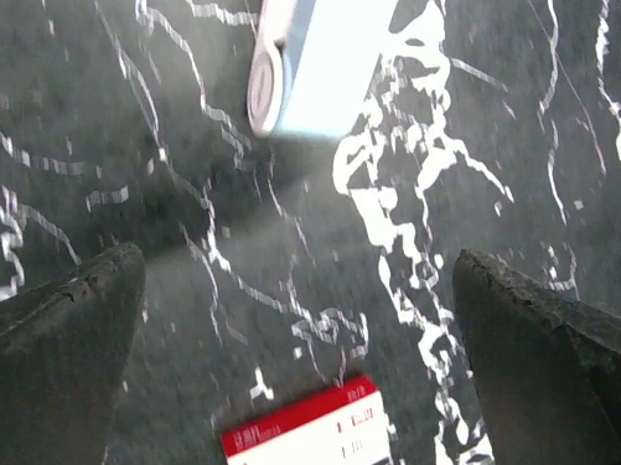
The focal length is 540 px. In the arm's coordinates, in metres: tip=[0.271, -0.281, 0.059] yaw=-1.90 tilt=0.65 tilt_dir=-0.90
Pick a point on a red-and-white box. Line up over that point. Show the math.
Red-and-white box: at (309, 445)
Where the gripper would land: (248, 201)
Gap right in the picture: about 0.018 m
Gap up in the picture: about -0.106 m
Picture right, in the arm's axes = (cos(yaw), sin(yaw)) = (cos(-1.90), sin(-1.90)) = (-0.323, -0.946)
Picture up, in the arm's axes = (-sin(yaw), cos(yaw)) = (0.946, -0.323)
Move = gap right * picture right + gap up * picture up = 0.018 * (-0.323, -0.946) + (-0.106) * (0.946, -0.323) = (-0.106, 0.017) m
New position = tip + move = (0.271, -0.281) + (-0.106, 0.017) = (0.165, -0.264) m
Distance to move = sqrt((-0.106)^2 + 0.017^2) = 0.107 m
Already lined up (within 0.02 m)? 0.107 >= 0.02, so no
